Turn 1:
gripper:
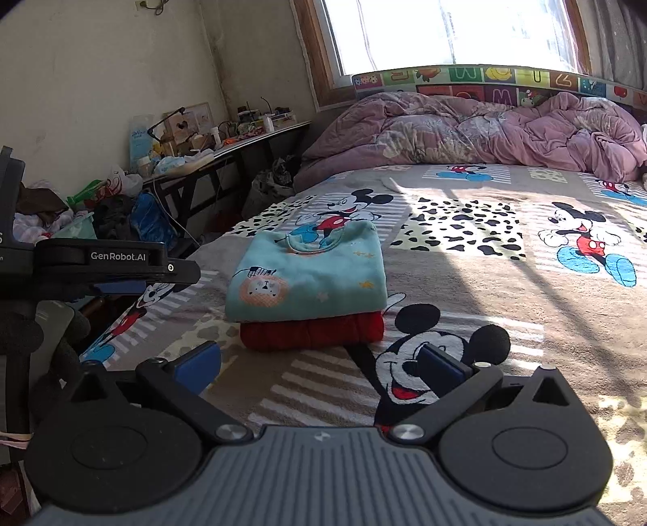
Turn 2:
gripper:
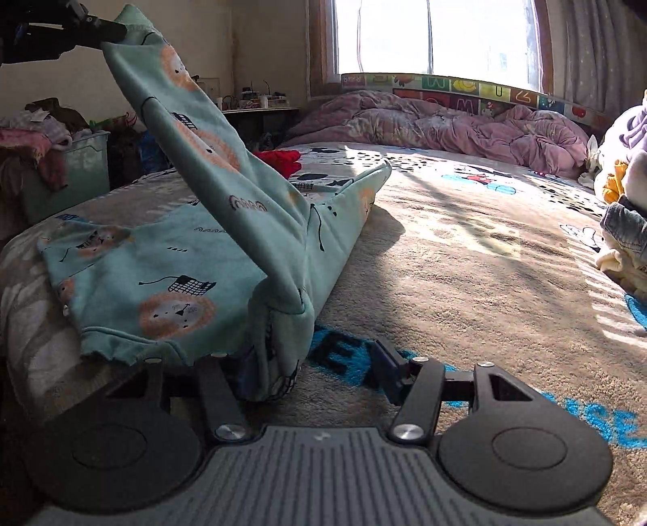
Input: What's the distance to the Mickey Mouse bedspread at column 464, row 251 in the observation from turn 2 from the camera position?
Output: ~28.9 cm.
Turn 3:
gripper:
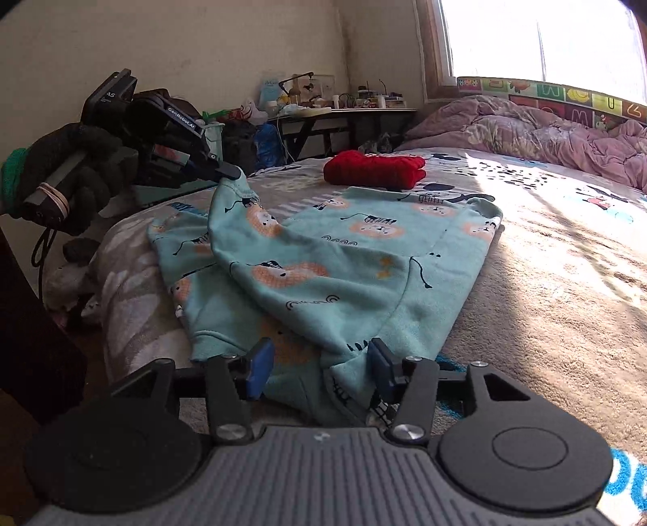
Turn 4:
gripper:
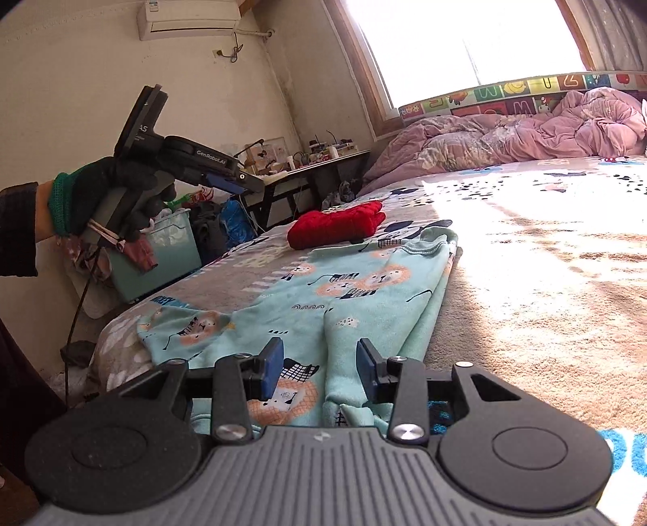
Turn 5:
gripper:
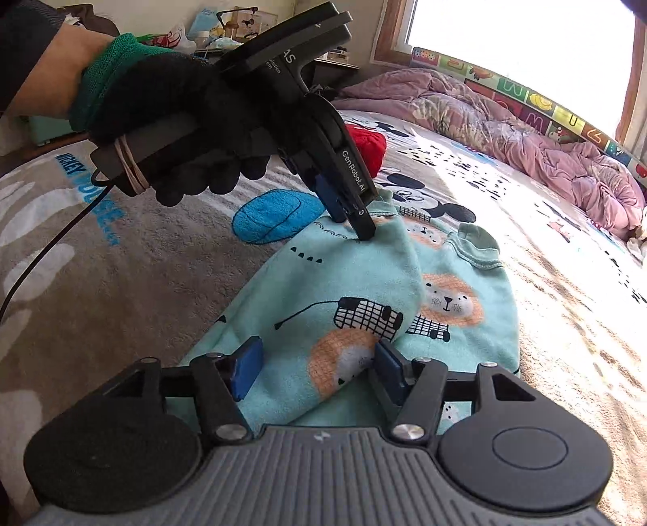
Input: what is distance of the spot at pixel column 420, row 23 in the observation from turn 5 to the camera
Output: ~126.4 cm.
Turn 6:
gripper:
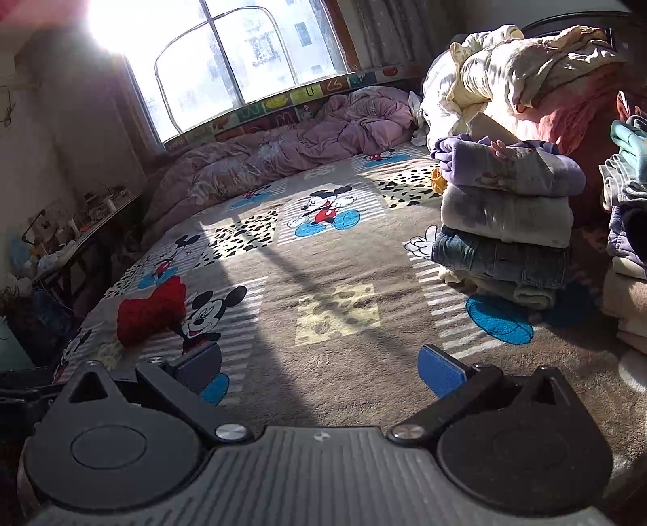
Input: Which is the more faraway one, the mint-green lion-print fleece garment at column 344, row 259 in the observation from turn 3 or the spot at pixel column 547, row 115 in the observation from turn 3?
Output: The spot at pixel column 547, row 115 in the observation from turn 3.
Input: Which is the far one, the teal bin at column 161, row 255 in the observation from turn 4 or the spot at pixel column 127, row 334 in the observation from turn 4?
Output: The teal bin at column 161, row 255 in the observation from turn 4.
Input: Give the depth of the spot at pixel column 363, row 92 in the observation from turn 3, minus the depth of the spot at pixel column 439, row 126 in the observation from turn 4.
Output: 53.8 cm.
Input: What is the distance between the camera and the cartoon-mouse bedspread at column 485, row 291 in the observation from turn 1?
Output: ~40.1 cm.
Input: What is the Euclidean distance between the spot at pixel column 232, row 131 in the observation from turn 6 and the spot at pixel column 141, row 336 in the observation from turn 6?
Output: ~142.8 cm.
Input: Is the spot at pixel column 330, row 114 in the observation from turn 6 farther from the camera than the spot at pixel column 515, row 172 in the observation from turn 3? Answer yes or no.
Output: Yes.
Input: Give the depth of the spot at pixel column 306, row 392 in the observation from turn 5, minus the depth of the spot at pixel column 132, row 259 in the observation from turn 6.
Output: -149.6 cm.
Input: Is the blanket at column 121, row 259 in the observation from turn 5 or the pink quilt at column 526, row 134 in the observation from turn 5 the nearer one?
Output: The blanket.
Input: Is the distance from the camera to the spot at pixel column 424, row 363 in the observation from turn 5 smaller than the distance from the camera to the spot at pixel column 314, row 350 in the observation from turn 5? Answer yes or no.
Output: Yes.
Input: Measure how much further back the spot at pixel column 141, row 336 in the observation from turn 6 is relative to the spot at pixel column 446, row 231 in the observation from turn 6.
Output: ~16.5 cm.
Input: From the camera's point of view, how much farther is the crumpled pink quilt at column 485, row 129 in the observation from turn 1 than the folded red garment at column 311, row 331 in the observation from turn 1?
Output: ~60.3 cm.
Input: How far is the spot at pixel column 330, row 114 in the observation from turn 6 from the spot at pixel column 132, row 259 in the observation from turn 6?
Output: ~146.4 cm.
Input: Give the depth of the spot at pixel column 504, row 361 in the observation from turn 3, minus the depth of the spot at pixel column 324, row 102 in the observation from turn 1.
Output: -138.3 cm.
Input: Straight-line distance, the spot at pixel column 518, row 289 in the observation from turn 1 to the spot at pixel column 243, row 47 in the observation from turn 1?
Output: ~206.8 cm.
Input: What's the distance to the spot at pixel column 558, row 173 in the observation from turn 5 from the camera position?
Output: ~95.3 cm.
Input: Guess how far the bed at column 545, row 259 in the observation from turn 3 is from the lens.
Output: ~26.9 cm.
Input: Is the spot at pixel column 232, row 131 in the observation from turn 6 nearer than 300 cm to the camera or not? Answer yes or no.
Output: Yes.
